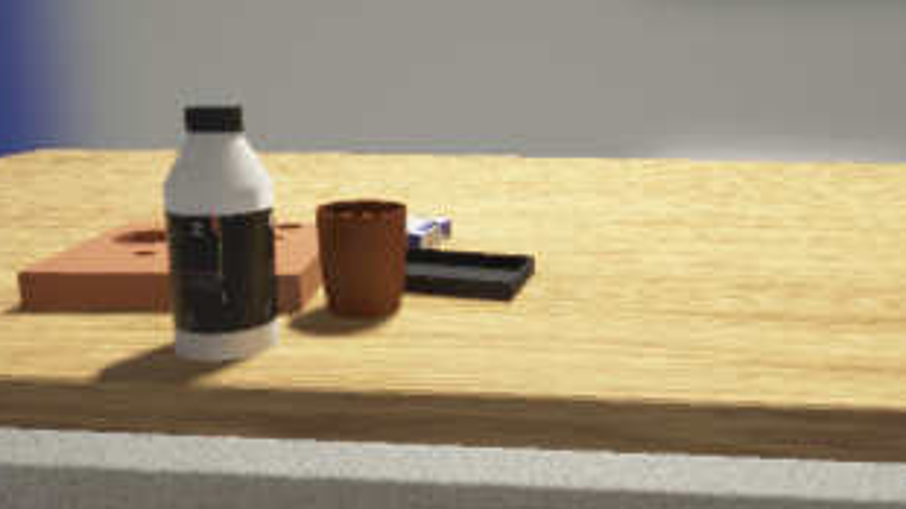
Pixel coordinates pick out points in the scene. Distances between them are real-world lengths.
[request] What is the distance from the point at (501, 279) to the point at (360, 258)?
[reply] Around 13.3 centimetres.
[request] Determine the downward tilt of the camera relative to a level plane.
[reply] Around 14°.
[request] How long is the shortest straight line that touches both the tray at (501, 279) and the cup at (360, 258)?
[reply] Around 1.2 centimetres.
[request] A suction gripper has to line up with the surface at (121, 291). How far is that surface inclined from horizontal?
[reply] Around 90°.
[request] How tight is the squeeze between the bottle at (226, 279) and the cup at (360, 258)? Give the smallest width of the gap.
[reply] Around 3.8 centimetres.
